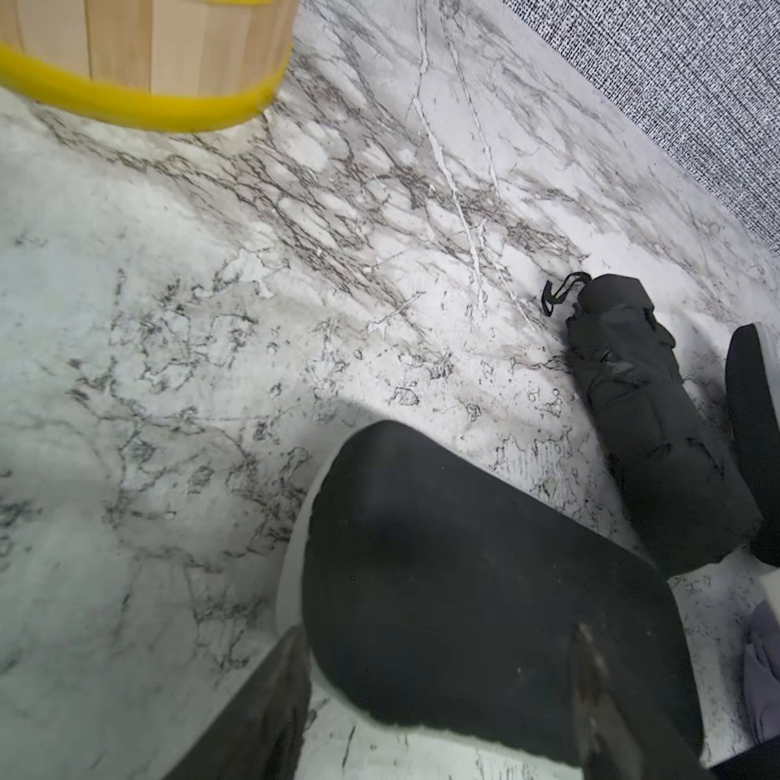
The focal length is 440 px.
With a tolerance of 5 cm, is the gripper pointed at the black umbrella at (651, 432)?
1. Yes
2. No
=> 2
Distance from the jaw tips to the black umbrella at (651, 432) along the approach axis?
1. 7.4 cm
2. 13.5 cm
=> 2
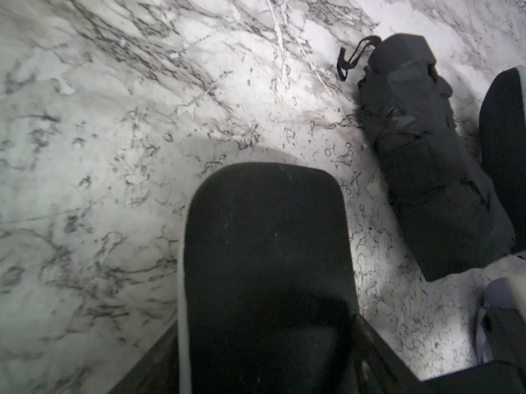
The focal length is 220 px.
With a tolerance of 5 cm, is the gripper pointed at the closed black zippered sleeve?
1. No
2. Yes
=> 1
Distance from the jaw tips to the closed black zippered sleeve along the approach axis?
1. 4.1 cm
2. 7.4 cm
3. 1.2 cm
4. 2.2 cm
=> 2
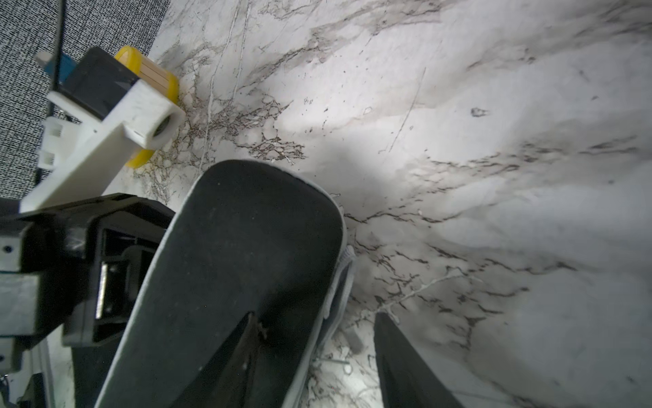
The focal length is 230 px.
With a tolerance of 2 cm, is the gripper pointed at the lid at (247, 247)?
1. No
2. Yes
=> 1
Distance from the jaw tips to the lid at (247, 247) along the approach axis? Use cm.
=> 1.3 cm
